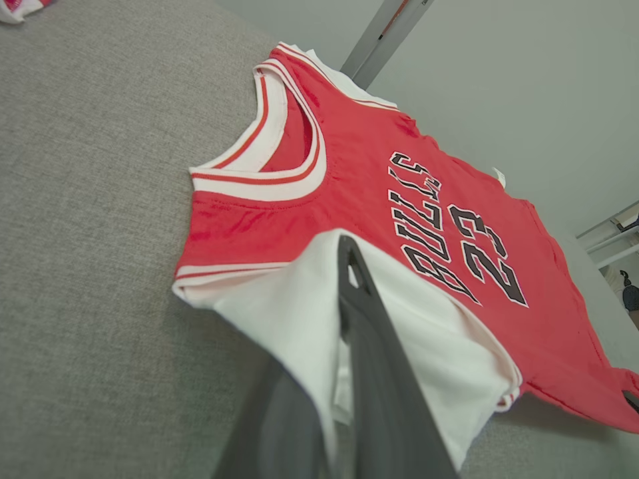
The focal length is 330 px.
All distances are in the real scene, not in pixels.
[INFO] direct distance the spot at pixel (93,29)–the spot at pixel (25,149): 11.3 cm
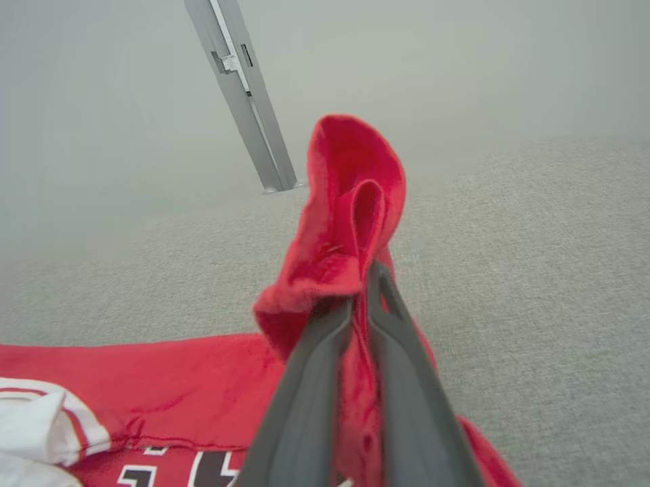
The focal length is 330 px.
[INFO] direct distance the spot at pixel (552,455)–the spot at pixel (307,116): 60.3 cm
